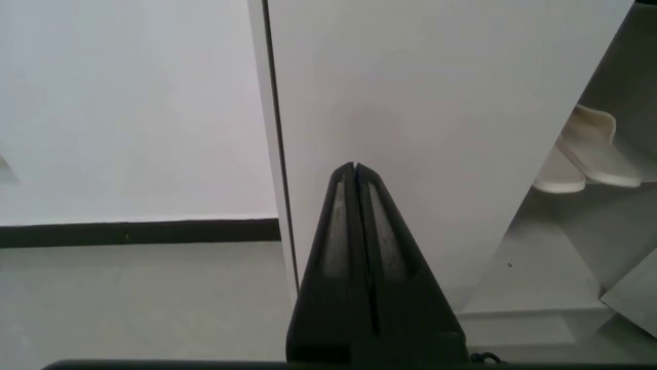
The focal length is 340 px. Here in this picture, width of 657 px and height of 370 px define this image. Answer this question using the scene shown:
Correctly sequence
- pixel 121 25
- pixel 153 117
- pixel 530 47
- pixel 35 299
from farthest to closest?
pixel 35 299, pixel 153 117, pixel 121 25, pixel 530 47

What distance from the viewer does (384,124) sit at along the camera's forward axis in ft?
0.83

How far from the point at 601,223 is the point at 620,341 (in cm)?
25.6

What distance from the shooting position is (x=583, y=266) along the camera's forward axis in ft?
1.79

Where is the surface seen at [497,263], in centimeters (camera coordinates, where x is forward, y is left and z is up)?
(54.8, -28.0, -12.2)

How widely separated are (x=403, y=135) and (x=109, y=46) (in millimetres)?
450

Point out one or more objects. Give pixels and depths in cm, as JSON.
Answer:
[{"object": "white slippers", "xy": [588, 154], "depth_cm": 40.7}]

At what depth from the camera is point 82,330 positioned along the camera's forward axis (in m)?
0.61

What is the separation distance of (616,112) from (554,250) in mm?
234

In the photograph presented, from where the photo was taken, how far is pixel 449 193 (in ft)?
1.01

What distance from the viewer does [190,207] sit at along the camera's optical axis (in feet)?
2.22

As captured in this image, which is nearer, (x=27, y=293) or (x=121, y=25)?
(x=121, y=25)

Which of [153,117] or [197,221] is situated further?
[197,221]

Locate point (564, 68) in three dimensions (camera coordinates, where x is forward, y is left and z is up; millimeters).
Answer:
(233, -166, 85)

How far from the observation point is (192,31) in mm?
456

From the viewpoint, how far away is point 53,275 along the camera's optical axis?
68.9 centimetres

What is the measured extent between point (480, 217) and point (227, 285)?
0.51 metres

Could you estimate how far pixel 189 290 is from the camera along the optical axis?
66.4 cm
